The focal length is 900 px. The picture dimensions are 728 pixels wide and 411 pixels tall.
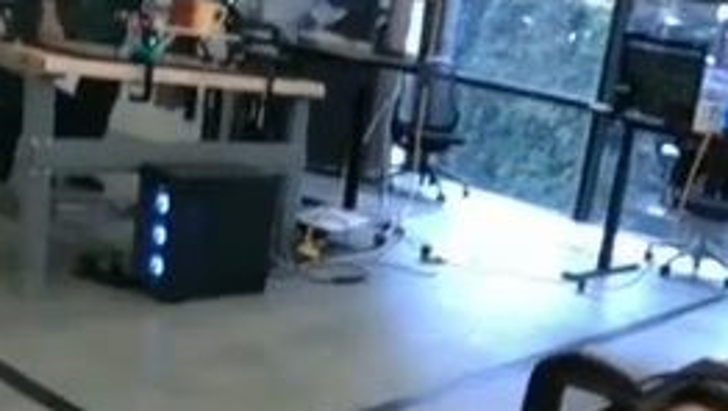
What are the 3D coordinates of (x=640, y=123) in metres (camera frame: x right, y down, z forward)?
(1.386, -0.417, 4.424)

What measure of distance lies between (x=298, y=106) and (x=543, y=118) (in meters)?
1.90

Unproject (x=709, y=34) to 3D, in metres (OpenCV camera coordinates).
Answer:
(1.910, -0.955, 4.850)

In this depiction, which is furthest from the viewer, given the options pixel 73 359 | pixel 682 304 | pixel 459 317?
pixel 682 304

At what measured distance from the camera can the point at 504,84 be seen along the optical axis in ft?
18.23

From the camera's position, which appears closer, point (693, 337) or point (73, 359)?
point (73, 359)

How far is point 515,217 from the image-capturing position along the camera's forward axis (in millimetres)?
5473

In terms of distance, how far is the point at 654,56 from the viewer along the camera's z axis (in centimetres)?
435.6

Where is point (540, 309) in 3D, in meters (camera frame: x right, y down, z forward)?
(0.814, 0.478, 4.071)

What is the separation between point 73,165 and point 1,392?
1.05 meters

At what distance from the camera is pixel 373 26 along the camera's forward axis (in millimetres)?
4663

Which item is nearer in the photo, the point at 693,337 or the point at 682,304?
the point at 693,337

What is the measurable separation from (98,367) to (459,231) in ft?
9.18

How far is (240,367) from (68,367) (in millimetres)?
505

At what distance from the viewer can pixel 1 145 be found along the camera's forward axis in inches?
148.99

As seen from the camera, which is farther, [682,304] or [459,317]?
[682,304]

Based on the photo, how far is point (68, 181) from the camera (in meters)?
3.92

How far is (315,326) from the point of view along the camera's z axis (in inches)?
138.92

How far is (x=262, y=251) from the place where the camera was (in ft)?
12.37

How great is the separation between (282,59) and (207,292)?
1126 mm

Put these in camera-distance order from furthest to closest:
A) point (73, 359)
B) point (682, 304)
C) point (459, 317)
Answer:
point (682, 304) > point (459, 317) > point (73, 359)

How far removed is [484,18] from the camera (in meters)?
5.63

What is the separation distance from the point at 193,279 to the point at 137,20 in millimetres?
1013
